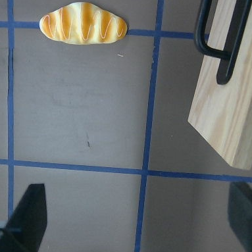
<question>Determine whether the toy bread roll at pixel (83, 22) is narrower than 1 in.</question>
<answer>No</answer>
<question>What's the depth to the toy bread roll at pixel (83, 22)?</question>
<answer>Approx. 44.5 cm</answer>
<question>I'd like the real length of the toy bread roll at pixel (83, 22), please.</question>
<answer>Approx. 12.9 cm</answer>
